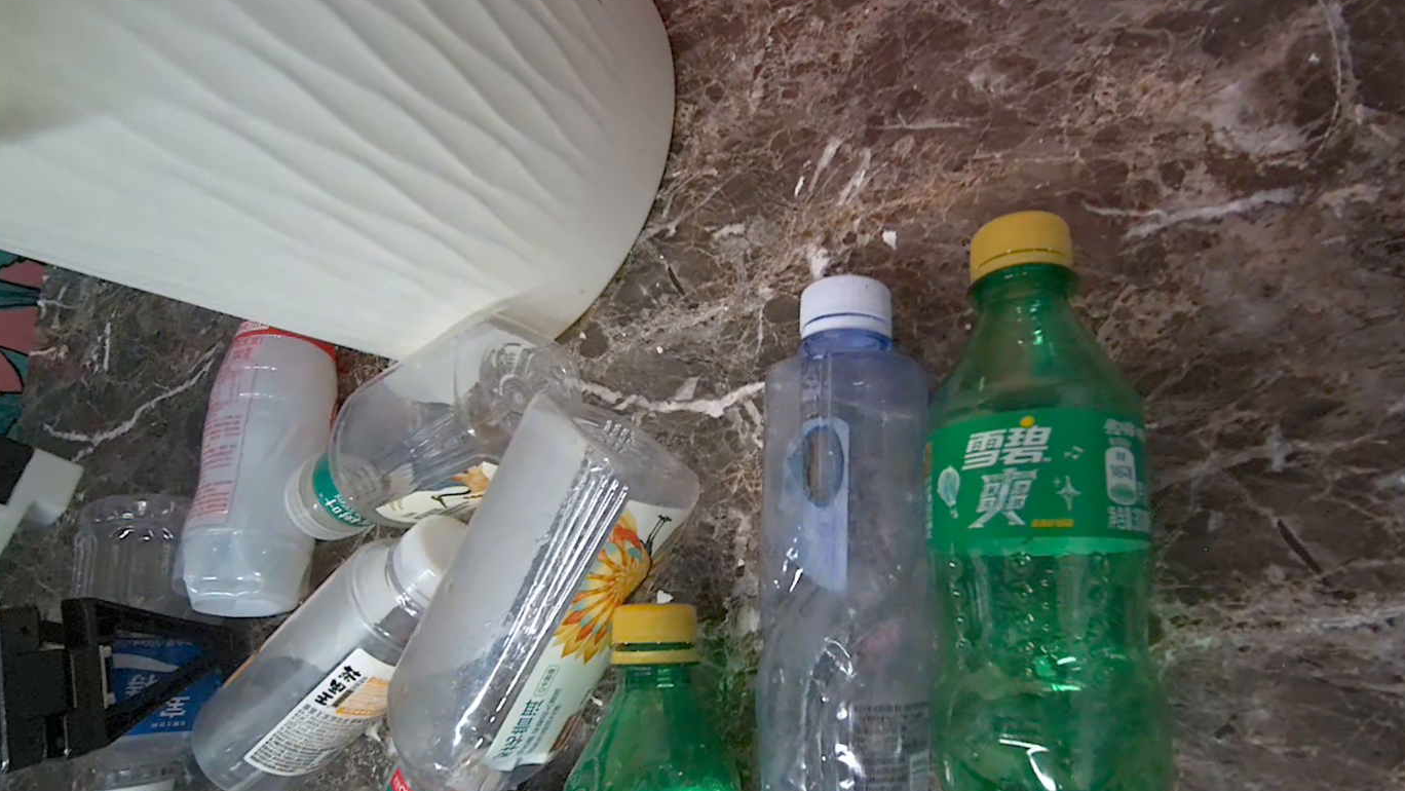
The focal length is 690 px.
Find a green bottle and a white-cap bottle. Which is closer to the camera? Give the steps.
Green bottle: at (1052, 724), depth ≈ 17.1 cm
White-cap bottle: at (298, 703), depth ≈ 29.2 cm
Depths: 17.1 < 29.2
Closer to the camera: green bottle
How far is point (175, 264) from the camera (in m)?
0.221
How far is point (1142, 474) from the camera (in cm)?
18.5
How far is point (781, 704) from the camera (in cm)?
20.8
